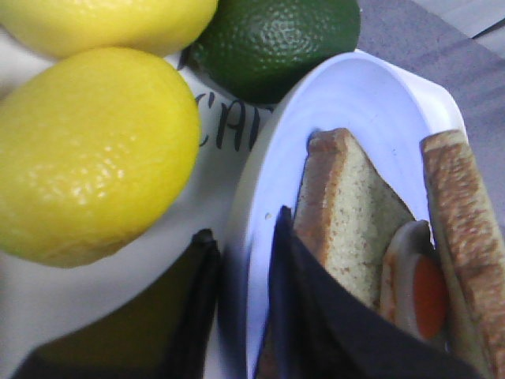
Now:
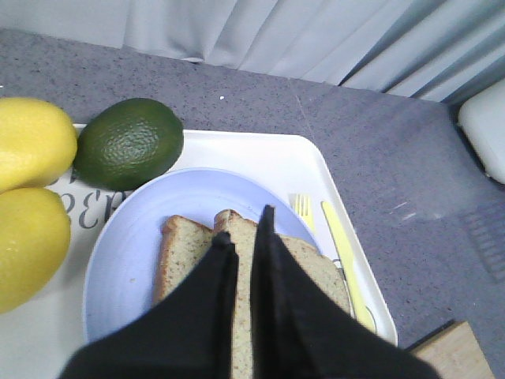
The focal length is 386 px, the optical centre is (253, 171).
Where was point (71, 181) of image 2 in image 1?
[179, 67]
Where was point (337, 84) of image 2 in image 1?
[471, 37]
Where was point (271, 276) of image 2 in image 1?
on the gripper
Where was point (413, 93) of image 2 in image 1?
out of view
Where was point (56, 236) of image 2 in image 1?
[182, 148]
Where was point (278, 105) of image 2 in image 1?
[417, 41]
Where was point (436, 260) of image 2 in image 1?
out of view
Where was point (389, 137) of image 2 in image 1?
out of view
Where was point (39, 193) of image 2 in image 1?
[162, 63]
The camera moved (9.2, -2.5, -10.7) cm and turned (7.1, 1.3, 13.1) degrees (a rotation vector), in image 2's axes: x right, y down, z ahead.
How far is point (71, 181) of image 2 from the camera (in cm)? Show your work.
In image 1: (179, 67)
Lens distortion: small
With the camera's turn undone = (179, 67) rotated by (-7.1, -1.3, -13.1) degrees = (156, 136)
Shift in x = 156 − 71 = 85 px
Pixels from centre = 156 − 253 = -97 px
Depth = (focal length × move right − pixels from centre × move ahead) / shift = (386 × 9.2 − (-97) × (-10.7)) / 85 = (3551.2 − 1037.9) / 85 = 2513.3 / 85 = 29.6 cm
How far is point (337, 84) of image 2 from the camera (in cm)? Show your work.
In image 1: (471, 37)
Lens distortion: small
With the camera's turn undone = (471, 37) rotated by (-7.1, -1.3, -13.1) degrees = (422, 48)
Shift in x = 422 − 337 = 85 px
Pixels from centre = 422 − 253 = 169 px
Depth = (focal length × move right − pixels from centre × move ahead) / shift = (386 × 9.2 − 169 × (-10.7)) / 85 = (3551.2 − (-1808.3)) / 85 = 5359.5 / 85 = 63.1 cm
